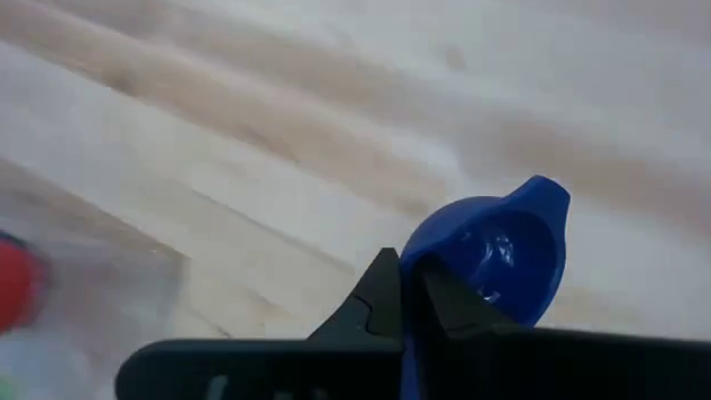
Estimate depth: point (339, 154).
8.7 in.
Measure point (5, 270) to point (687, 91), straight line.
16.6 in.
Which is the more distant of the dark blue measuring cup at (490, 252) and point (396, 48)?
Point (396, 48).
How far does point (687, 91) lie from the point of view of this shot?
7.3 in.
Quick one: depth of point (5, 270)?
9.7 in.
distance camera point (264, 144)
9.1 in.
What distance separates the dark blue measuring cup at (490, 252) from point (339, 154)?
4.7 in.
